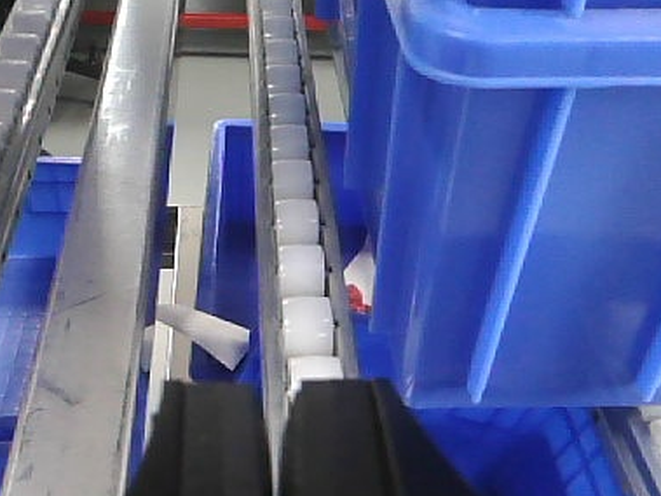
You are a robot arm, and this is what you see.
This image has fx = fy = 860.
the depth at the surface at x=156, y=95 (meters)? 0.503 meters
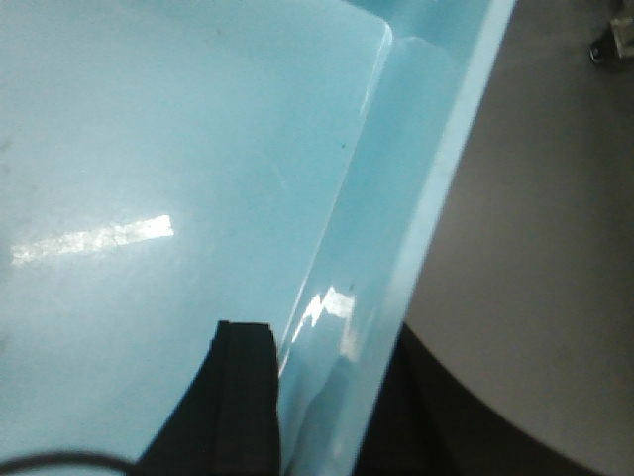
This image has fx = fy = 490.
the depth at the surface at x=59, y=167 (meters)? 0.184 meters
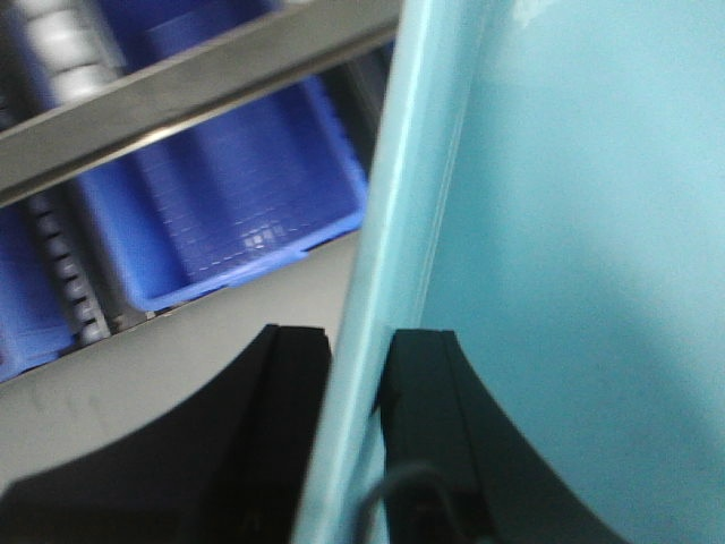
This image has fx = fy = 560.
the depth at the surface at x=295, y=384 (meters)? 0.096 meters
